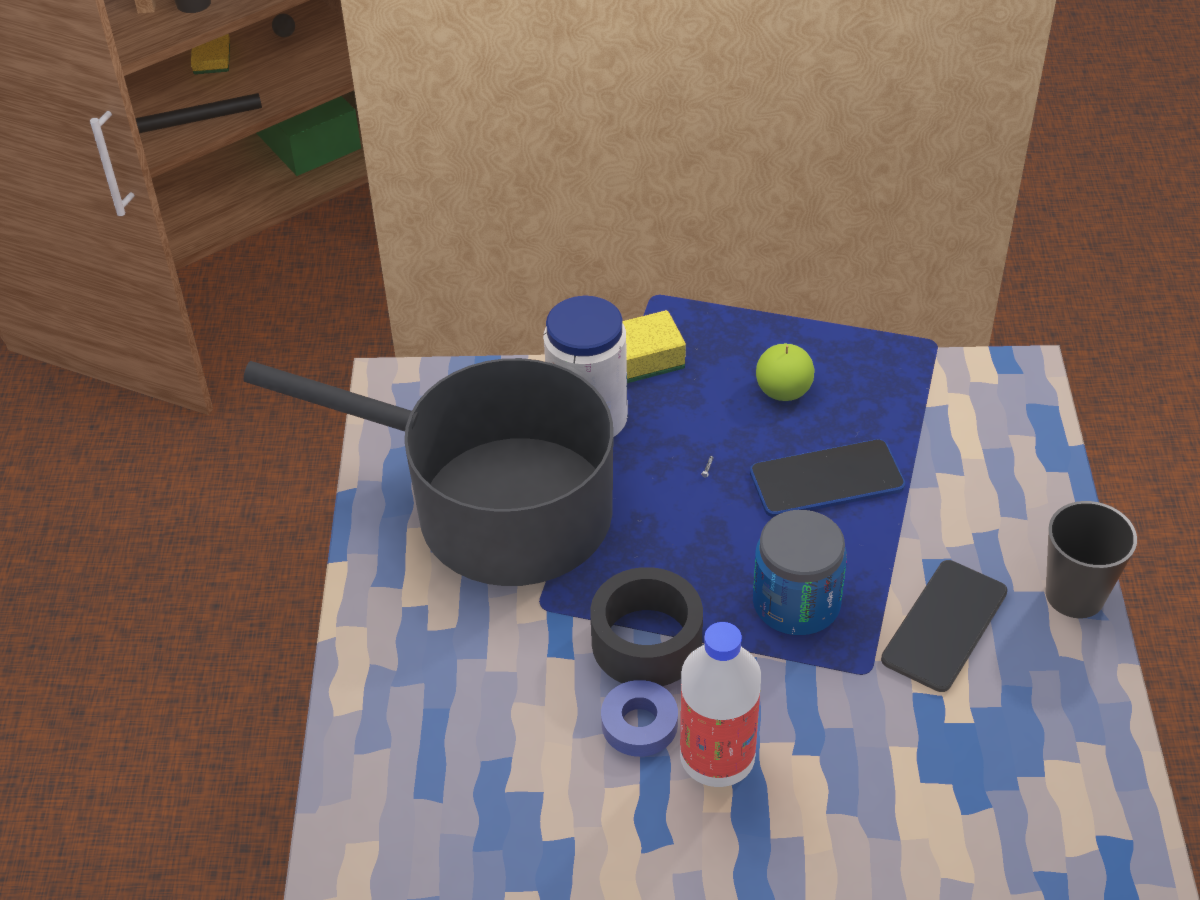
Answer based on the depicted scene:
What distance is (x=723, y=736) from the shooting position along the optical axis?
1.494 meters

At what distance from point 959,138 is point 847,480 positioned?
53.3cm

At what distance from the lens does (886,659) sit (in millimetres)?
1631

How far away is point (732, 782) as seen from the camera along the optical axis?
61.11 inches

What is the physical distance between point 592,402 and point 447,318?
606 mm

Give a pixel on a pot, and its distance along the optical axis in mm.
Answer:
(496, 462), 1812 mm

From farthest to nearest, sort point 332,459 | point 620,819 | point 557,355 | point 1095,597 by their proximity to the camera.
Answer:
point 332,459 → point 557,355 → point 1095,597 → point 620,819

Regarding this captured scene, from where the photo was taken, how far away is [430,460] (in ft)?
5.836

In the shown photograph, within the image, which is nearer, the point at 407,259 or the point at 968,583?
the point at 968,583

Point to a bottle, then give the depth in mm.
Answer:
(719, 708), 1464 mm

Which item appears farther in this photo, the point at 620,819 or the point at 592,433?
the point at 592,433

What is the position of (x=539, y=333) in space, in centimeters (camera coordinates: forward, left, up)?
(232.0, 7.9, 15.3)

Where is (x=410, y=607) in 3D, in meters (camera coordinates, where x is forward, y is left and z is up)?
(1.695, 0.182, -0.151)

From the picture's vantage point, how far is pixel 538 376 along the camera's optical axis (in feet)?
5.791

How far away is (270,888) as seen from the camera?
7.179ft

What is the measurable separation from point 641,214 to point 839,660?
2.422ft

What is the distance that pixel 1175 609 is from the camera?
2443 millimetres

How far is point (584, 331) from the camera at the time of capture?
1739 mm

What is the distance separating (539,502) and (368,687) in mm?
266
